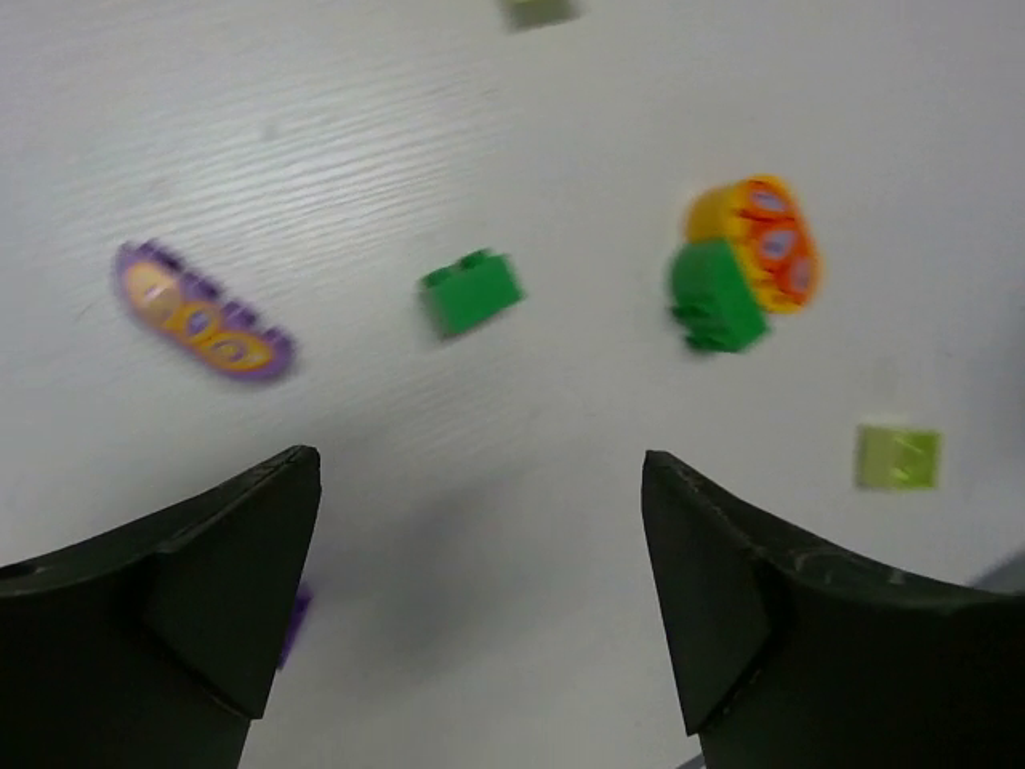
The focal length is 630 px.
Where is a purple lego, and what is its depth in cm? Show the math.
Pixel: (180, 303)
Opposite edges: (116, 256), (278, 374)
Apparent span = √((278 − 116)² + (374 − 256)²) = 200 px
True span ≈ 6.3 cm
Distance = focal length × true span / apparent span = 630 × 6.3 / 200 = 19.8 cm
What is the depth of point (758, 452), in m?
0.320
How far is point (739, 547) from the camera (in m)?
0.088
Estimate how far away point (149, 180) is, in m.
0.225
